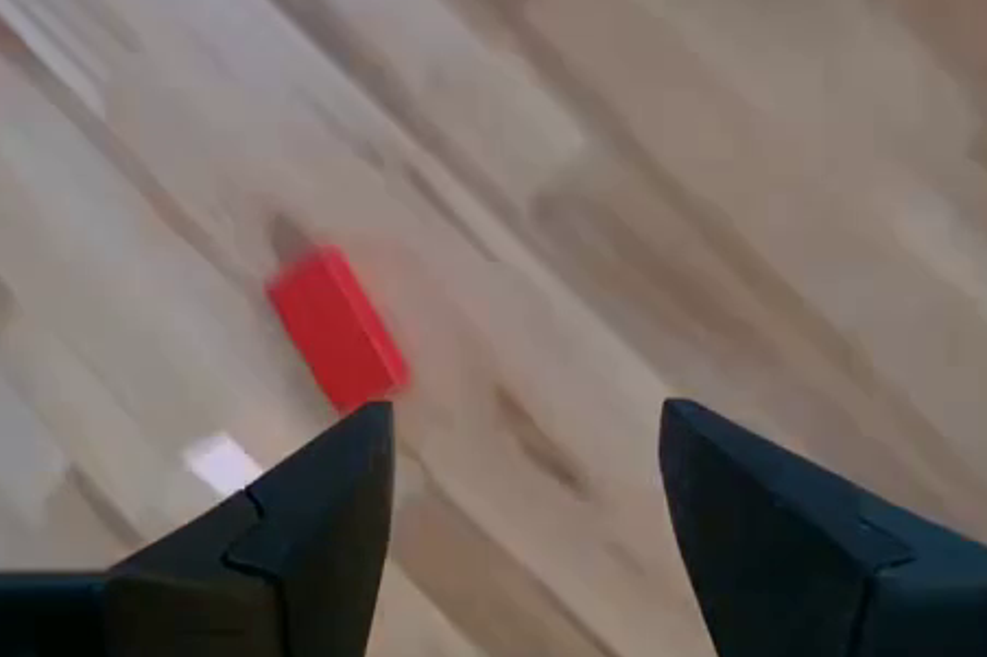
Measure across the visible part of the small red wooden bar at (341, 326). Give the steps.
Actual size ≈ 3.6 cm
Edges: (299, 352), (375, 307)
Size in pixels = √((375 - 299)² + (352 - 307)²) = 88 px
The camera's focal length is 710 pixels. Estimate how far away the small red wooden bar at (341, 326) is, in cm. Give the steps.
Distance from the camera = focal length · actual size / size in pixels = 710 · 3.6 / 88 = 29.0 cm
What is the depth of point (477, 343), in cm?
26.8
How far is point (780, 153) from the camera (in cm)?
23.2
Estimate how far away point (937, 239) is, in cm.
22.4
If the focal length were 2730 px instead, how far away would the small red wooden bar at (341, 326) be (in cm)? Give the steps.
Distance from the camera = focal length · actual size / size in pixels = 2730 · 3.6 / 88 = 111.7 cm
